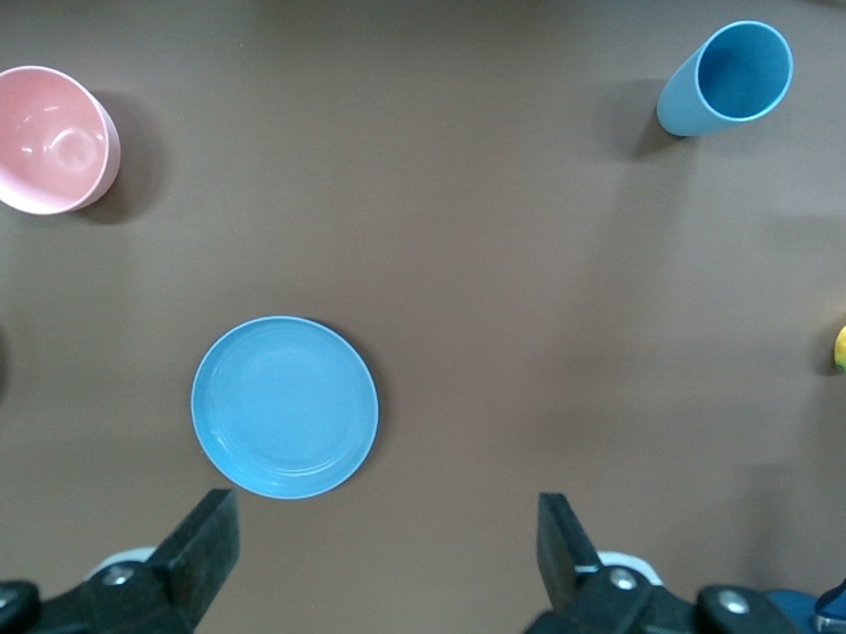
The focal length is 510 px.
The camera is 542 mm above the table.
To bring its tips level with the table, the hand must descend 387 mm.
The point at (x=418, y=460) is 0 mm above the table.
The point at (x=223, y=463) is 18 mm above the table.
